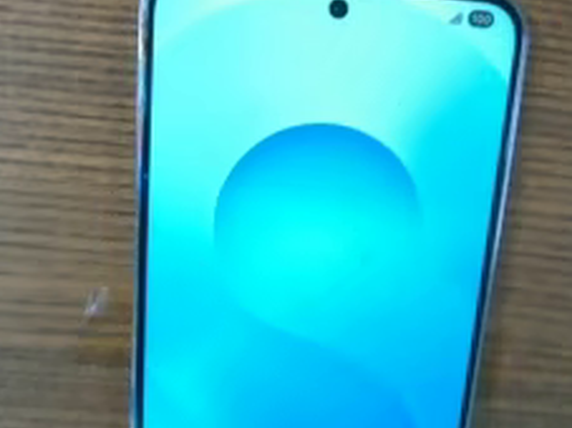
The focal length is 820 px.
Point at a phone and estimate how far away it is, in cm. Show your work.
Pixel: (328, 81)
Opposite edges: (138, 305), (483, 321)
Apparent size = √((483 − 138)² + (321 − 305)²) = 345 px
Real size ≈ 7.0 cm
Depth = focal length × real size / apparent size = 820 × 7.0 / 345 = 16.6 cm
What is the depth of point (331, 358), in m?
0.167
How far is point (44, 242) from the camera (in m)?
0.164
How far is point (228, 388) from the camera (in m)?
0.168
